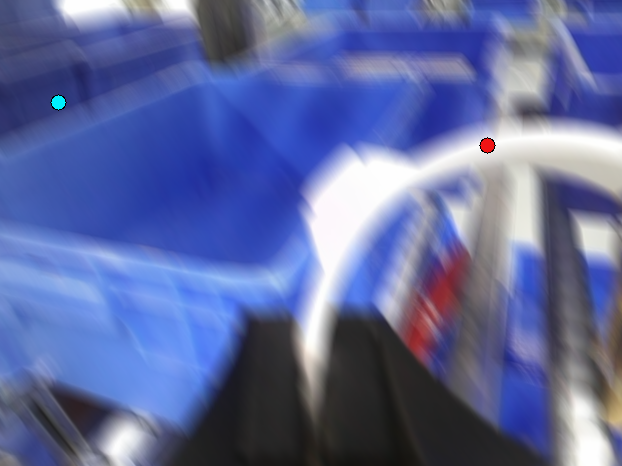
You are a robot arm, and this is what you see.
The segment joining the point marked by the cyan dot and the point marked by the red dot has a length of 77.2 centimeters.
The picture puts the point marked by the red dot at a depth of 11.0 centimeters.
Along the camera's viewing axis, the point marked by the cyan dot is 73.5 centimeters out.
